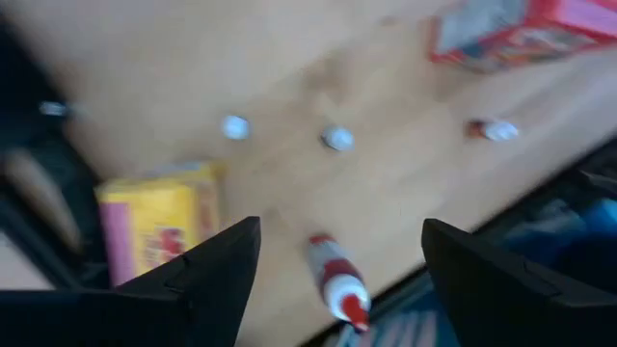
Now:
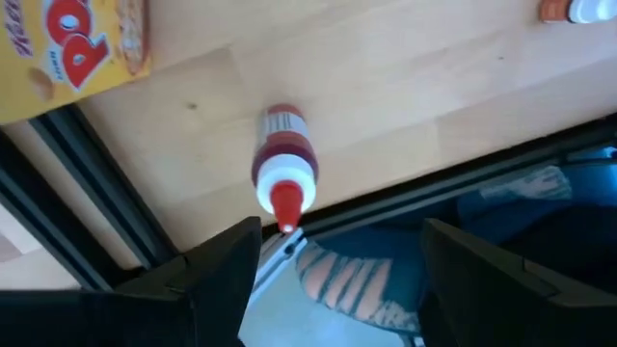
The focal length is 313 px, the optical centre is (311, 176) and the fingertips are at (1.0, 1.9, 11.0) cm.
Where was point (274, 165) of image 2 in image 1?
[334, 286]
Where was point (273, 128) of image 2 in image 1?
[320, 255]
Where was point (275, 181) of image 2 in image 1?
[340, 298]
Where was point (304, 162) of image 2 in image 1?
[352, 277]
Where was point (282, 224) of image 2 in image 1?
[356, 325]
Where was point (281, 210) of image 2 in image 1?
[353, 317]
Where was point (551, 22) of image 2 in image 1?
[477, 137]
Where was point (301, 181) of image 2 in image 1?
[356, 291]
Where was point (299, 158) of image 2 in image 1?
[348, 275]
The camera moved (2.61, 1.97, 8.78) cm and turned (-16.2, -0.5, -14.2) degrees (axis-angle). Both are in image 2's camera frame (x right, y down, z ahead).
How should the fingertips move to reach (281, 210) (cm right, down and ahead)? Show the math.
In image 1: (353, 317)
Lens distortion: small
Without the rotation = (353, 317) rotated by (16.2, 0.5, 14.2) degrees = (330, 227)
Disparity in x = 330 - 281 = 49 px
Pixels from centre = 330 - 311 = 19 px
Depth = (focal length · move right - pixels from centre · move ahead) / disparity = (313 · 2.61 - 19 · 8.78) / 49 = (816.93 - 166.82) / 49 = 650.11 / 49 = 13.3 cm
Right of the camera = (x - centre x) · depth / focal length = (281 - 311) · 13.3 / 313 = -1.3 cm
Down from the camera = (y - centre y) · depth / focal length = (210 - 176) · 13.3 / 313 = 1.4 cm
Offset = (right, down, depth) - fingertips = (-1.3, 1.4, 13.3) - (1.0, 1.9, 11.0) = (-2.3, -0.5, 2.3) cm
Is that point where the fingertips would close? no
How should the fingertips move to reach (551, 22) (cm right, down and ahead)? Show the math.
In image 1: (477, 137)
Lens distortion: small
Without the rotation = (477, 137) rotated by (16.2, 0.5, 14.2) degrees = (507, 89)
Disparity in y = 89 - 22 = 67 px
Pixels from centre = 89 - 176 = -87 px
Depth = (focal length · move down - pixels from centre · move ahead) / disparity = (313 · 1.97 - (-87) · 8.78) / 67 = (616.61 - (-763.86)) / 67 = 1380.47 / 67 = 20.6 cm
Right of the camera ≈ 16.0 cm
Down from the camera ≈ -10.3 cm
Offset = (right, down, depth) - fingertips = (16.0, -10.3, 20.6) - (1.0, 1.9, 11.0) = (15.0, -12.2, 9.6) cm
Is that point where the fingertips would close? no
